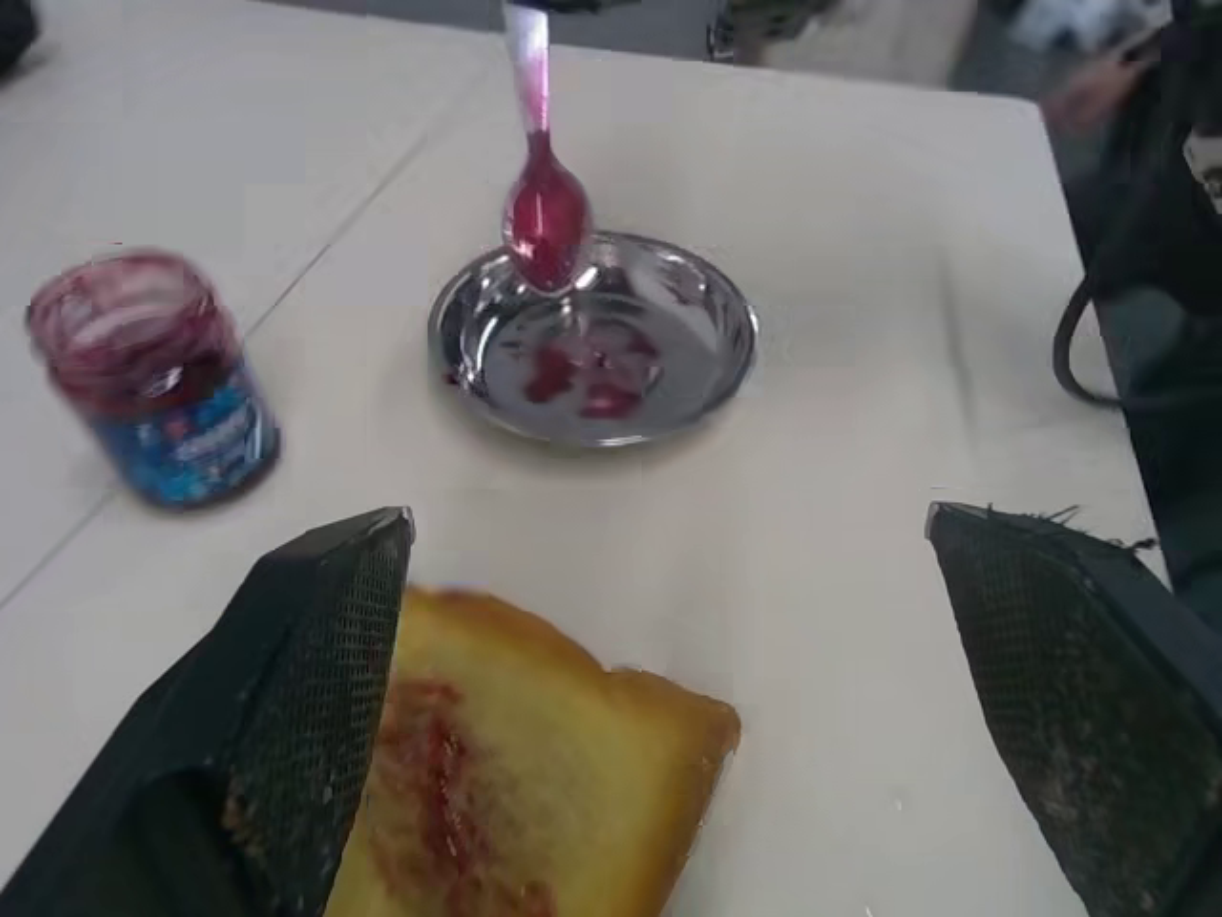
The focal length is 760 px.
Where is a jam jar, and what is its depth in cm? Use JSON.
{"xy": [153, 377], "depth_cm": 23.4}
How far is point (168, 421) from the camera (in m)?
0.243
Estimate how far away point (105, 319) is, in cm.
23.2
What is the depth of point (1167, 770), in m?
0.060
